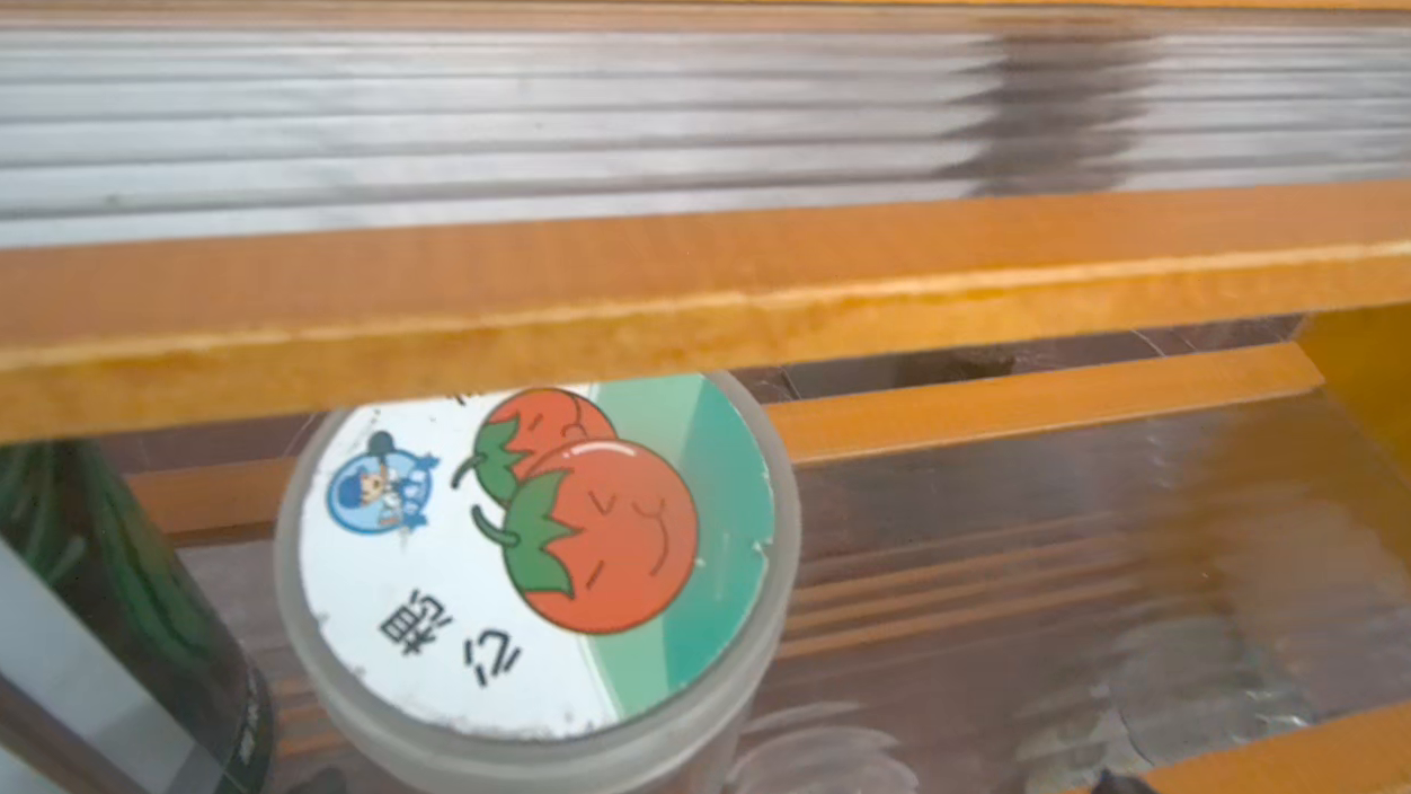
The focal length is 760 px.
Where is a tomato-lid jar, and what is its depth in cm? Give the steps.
Location: (538, 559)
Endpoints: (305, 668), (781, 630)
Apparent span = √((781 - 305)² + (668 - 630)²) = 478 px
Actual span ≈ 6.8 cm
Depth = focal length · actual span / apparent span = 760 · 6.8 / 478 = 10.8 cm
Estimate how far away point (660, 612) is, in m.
0.114
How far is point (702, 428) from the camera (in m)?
0.137
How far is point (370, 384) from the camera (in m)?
0.073
